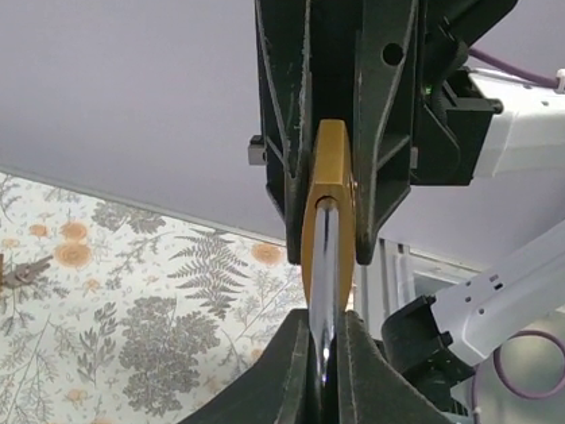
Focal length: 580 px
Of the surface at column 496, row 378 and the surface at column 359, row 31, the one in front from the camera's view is the surface at column 359, row 31.
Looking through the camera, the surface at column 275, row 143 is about 25.5 cm away.
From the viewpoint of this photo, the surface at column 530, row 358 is 74.6 cm away.
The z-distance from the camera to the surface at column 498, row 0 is 31.6 cm.
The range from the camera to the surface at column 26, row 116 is 79.6 cm.
